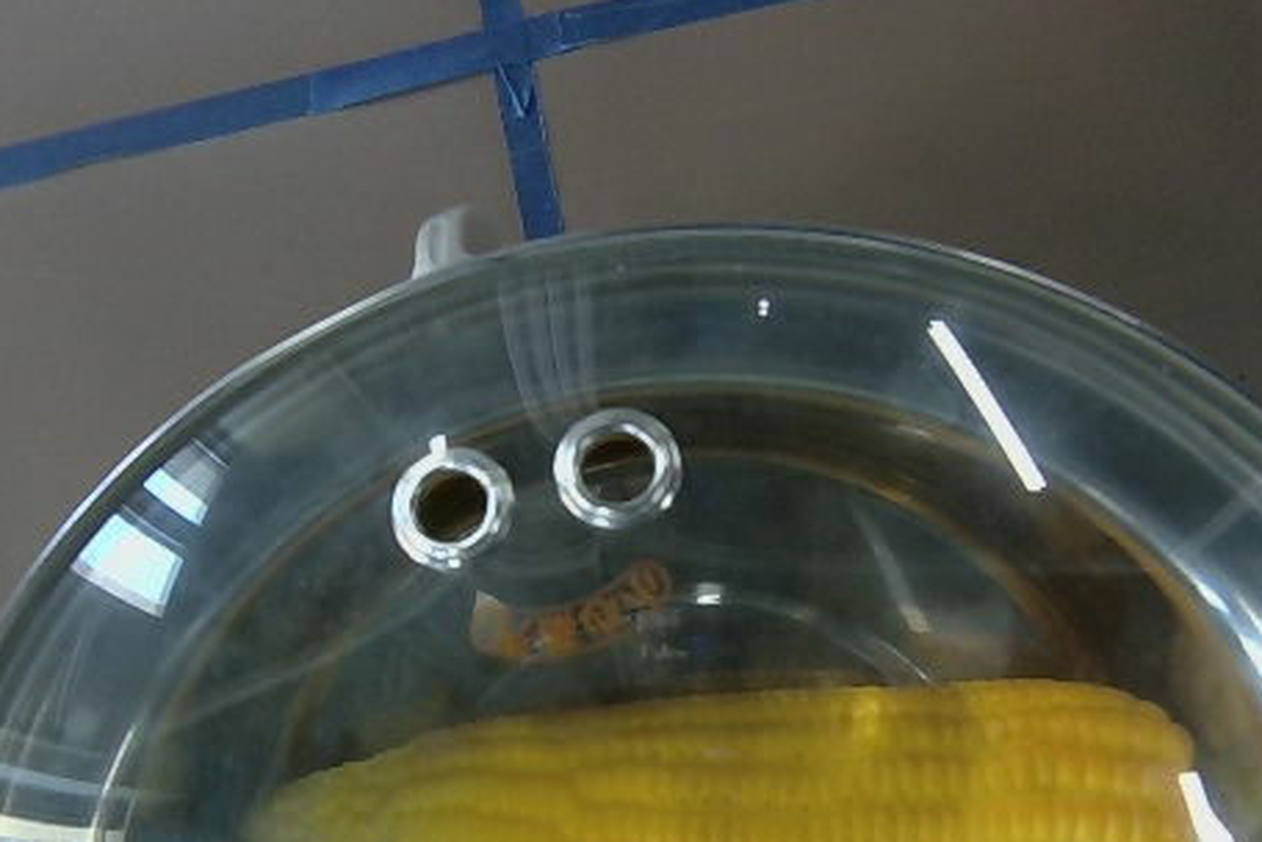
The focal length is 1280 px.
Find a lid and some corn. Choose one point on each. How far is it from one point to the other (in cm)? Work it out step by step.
Lid: pixel (142, 779), depth: about 21.1 cm
Corn: pixel (748, 807), depth: about 22.8 cm
Offset across the image: about 10.2 cm
Depth offset = 22.8 - 21.1 = 1.7 cm
Distance = sqrt(offset across the image^2 + depth offset^2) = sqrt(10.2^2 + 1.7^2) = 10.3 cm
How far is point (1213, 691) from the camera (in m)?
0.213
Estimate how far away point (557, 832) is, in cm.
23.3
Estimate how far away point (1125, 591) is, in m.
0.219
